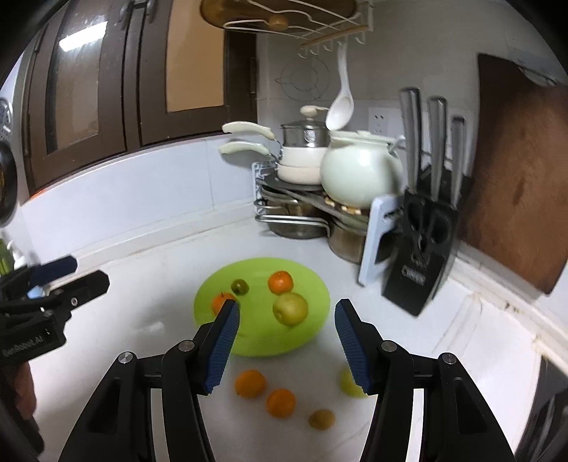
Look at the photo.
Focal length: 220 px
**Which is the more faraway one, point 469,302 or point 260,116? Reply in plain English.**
Depth comparison of point 469,302 and point 260,116: the farther is point 260,116.

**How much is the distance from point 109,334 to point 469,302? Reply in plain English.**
Point 469,302 lies at a distance from point 109,334 of about 68.4 cm.

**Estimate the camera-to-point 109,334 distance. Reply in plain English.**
Measured from the camera, point 109,334 is 26.4 cm away.

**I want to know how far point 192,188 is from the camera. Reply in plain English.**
The camera sees point 192,188 at a depth of 53.3 cm.

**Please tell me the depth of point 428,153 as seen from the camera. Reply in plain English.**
From the lens, point 428,153 is about 36.7 cm away.

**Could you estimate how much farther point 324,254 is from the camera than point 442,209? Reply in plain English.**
Measured from the camera, point 324,254 sits behind point 442,209 by 26.9 cm.

